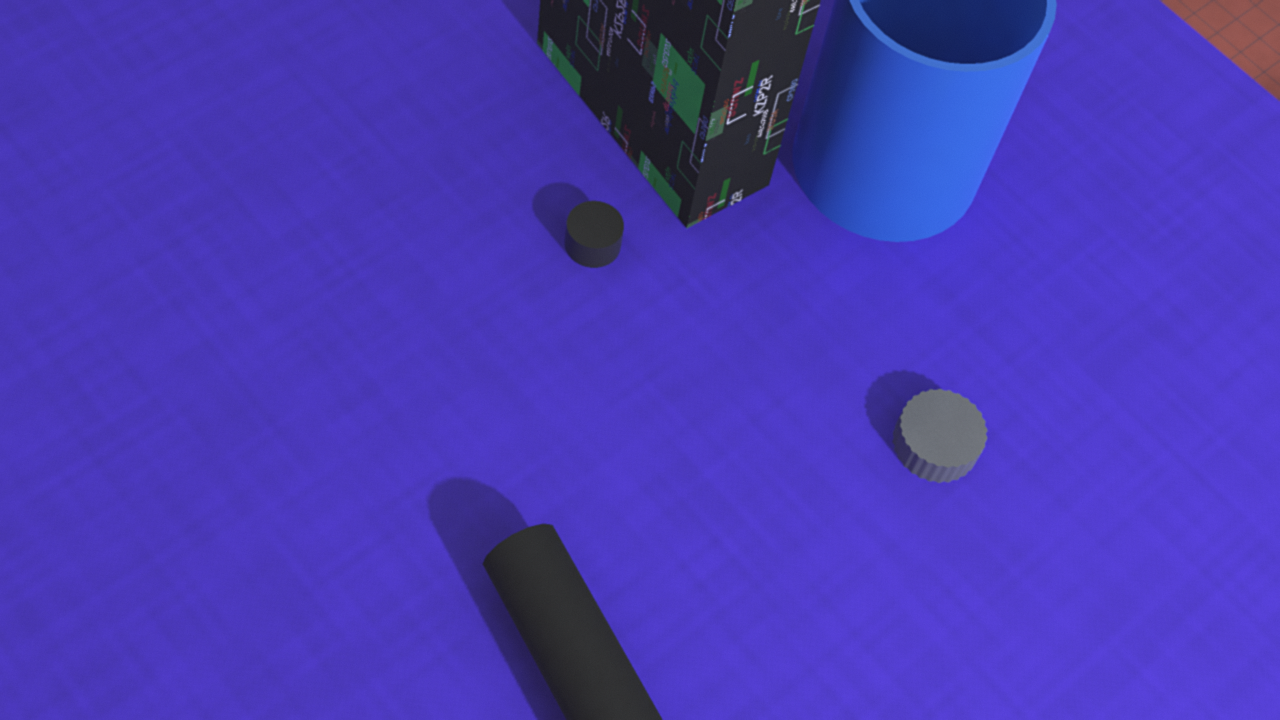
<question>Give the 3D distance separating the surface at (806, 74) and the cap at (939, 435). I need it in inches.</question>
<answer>6.4 inches.</answer>
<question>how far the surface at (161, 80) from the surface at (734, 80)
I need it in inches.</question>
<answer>8.5 inches.</answer>
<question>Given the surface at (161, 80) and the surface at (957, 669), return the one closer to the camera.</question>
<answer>The surface at (957, 669).</answer>
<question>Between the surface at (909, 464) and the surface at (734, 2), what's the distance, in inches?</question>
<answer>6.4 inches.</answer>
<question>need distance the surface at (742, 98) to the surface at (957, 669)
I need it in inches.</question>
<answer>7.6 inches.</answer>
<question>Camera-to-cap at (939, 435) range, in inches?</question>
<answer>22.3 inches.</answer>
